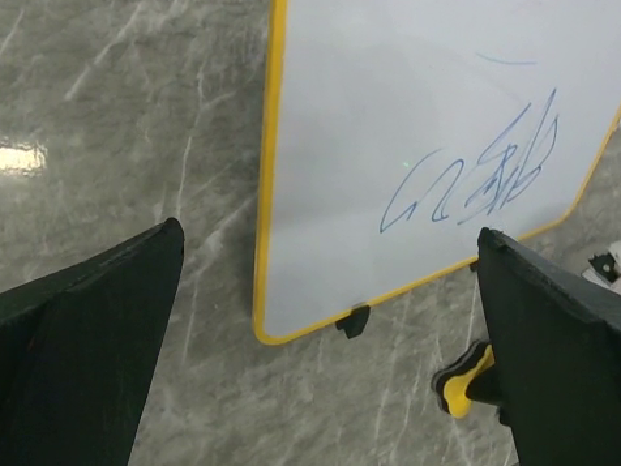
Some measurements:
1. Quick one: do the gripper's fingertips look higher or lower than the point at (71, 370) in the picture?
higher
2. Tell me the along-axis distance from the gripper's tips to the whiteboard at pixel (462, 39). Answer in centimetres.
about 15.9 centimetres
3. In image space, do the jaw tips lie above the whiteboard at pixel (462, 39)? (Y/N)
N
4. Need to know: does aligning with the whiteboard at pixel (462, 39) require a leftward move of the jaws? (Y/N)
N
